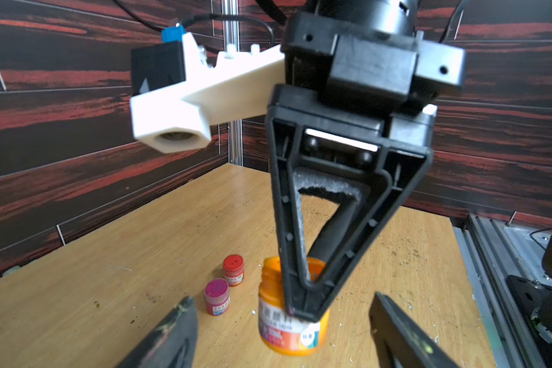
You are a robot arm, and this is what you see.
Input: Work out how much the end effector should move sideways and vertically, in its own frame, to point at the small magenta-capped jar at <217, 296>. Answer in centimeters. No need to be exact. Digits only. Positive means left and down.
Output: +9, +18
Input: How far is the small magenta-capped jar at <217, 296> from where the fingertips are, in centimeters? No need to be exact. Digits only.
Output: 25
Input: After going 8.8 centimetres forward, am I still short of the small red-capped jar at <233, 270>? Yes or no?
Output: Yes.
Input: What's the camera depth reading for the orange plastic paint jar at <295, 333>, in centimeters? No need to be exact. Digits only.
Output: 10
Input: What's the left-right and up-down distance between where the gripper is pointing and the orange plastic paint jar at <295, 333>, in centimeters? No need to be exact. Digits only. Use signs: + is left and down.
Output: -1, +1
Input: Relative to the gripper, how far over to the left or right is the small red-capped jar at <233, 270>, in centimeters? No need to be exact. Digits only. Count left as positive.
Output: +7
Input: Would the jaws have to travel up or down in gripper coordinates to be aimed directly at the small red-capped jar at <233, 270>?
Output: down
